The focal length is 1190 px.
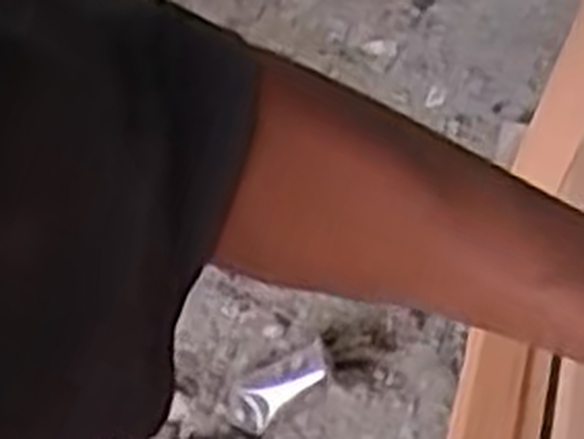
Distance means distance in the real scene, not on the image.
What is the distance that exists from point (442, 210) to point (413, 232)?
0.042 ft

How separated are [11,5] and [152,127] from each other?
0.052m

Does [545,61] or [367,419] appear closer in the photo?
[367,419]

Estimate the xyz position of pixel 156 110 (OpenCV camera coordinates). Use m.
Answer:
(-0.040, -0.032, 0.357)

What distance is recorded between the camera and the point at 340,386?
66.03 inches

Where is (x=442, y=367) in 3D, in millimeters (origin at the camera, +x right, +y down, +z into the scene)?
(209, 206, 1663)

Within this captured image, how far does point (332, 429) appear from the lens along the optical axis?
163.6 centimetres

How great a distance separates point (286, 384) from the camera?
64.02 inches

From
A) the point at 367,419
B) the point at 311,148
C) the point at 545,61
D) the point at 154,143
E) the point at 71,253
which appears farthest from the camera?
the point at 545,61

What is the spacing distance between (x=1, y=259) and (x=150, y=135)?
0.072 m

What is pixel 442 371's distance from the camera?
5.440 ft

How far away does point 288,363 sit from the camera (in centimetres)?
168.9

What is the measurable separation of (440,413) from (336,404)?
14.2 centimetres

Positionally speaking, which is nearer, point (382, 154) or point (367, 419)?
point (382, 154)

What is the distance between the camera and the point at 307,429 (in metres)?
1.634

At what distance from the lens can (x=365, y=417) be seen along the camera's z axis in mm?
1645

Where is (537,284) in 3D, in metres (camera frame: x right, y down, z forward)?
(0.082, 0.022, 0.397)

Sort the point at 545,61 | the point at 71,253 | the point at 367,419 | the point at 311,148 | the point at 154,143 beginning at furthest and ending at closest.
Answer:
the point at 545,61 > the point at 367,419 > the point at 311,148 > the point at 154,143 > the point at 71,253

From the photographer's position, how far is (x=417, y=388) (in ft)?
5.463

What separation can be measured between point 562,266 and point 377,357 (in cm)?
131.7

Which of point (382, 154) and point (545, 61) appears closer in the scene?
point (382, 154)

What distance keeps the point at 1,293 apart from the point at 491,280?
172 mm

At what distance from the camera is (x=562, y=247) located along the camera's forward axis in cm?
41.0
